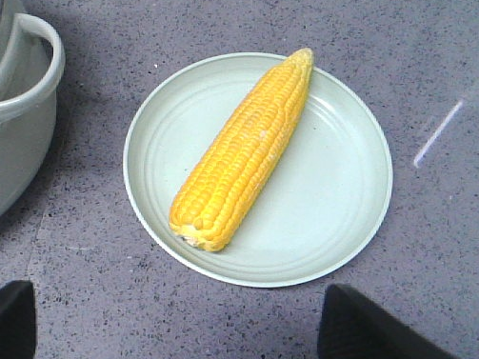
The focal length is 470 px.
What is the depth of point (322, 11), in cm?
44.7
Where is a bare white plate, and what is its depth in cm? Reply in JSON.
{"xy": [319, 209], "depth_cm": 35.0}
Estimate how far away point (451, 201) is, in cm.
36.5
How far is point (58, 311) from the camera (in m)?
0.330
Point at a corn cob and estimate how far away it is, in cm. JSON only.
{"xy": [209, 209], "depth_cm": 30.6}
